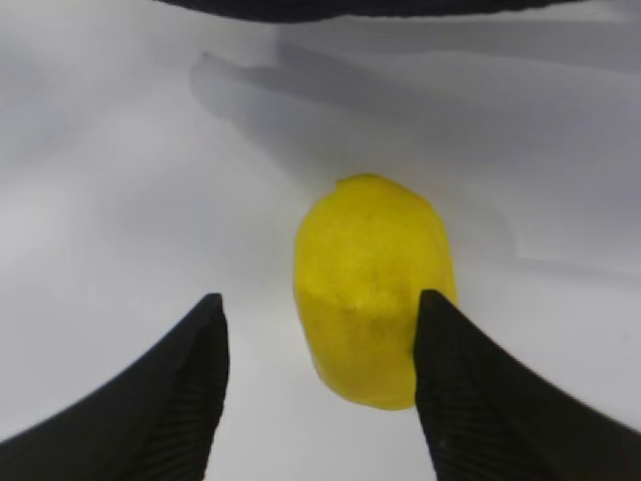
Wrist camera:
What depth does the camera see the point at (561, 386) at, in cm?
17.6 cm
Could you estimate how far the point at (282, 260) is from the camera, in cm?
16.9 cm
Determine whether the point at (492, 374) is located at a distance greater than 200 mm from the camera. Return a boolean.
False
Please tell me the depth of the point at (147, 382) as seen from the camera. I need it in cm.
7.9 cm
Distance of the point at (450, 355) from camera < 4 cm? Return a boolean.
False
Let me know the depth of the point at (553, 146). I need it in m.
0.164 m
